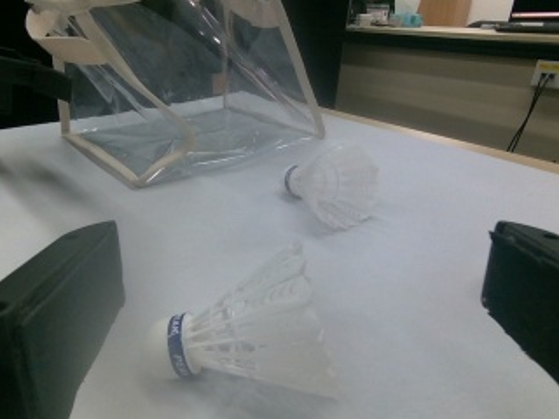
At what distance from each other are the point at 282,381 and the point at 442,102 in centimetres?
139.4

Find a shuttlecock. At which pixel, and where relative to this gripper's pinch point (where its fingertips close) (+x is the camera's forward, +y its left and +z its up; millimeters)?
[255, 336], offset (28, 14, -41)

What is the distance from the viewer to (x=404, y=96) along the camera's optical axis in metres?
1.429

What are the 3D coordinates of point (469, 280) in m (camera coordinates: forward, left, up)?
(0.229, -0.113, -0.042)

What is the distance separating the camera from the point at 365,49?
1.475 m

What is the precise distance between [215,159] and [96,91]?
0.538 feet

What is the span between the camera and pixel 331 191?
0.283 metres

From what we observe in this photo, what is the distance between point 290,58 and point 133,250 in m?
0.249

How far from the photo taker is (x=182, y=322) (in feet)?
0.512

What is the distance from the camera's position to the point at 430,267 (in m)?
0.240

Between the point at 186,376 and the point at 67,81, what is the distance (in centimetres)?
29.3

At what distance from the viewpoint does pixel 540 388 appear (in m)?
0.164

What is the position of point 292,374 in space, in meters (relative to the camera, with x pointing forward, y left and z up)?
(0.139, -0.005, -0.061)

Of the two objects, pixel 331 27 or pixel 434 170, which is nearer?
pixel 434 170

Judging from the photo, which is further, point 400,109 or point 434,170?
point 400,109

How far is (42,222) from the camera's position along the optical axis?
0.278 m

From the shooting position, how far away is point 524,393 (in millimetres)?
162
